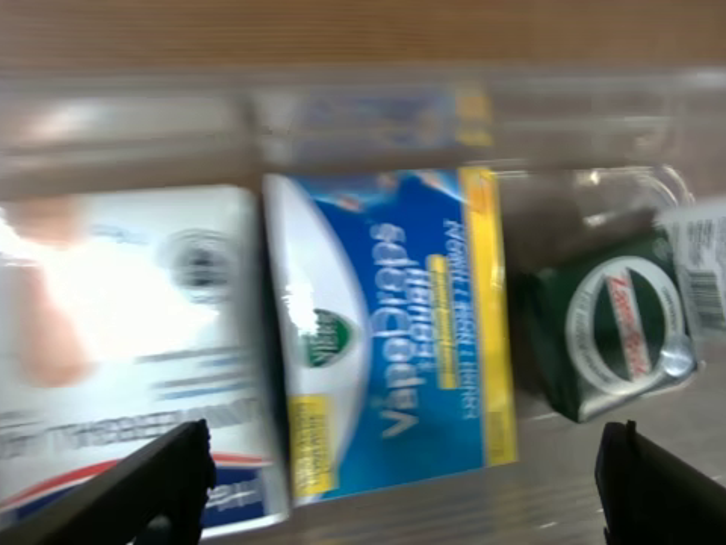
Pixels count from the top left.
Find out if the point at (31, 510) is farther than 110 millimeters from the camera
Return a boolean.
True

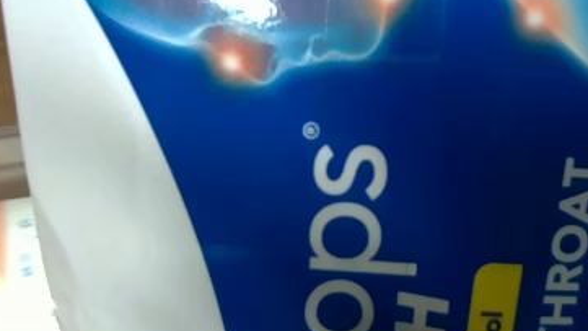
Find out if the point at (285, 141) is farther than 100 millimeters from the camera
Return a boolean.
False

